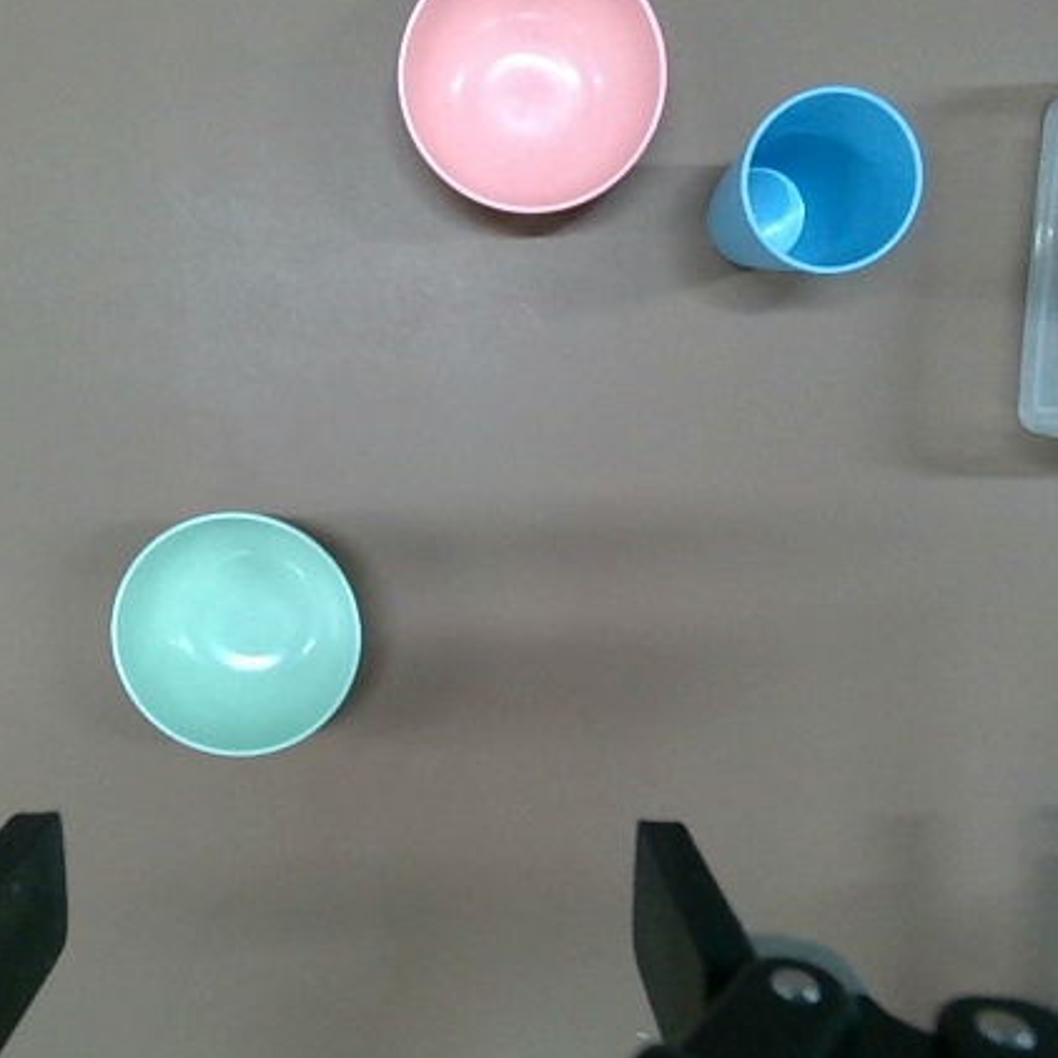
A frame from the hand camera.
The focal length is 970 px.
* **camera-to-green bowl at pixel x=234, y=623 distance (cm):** 56.4
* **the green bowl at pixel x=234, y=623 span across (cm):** 13.5
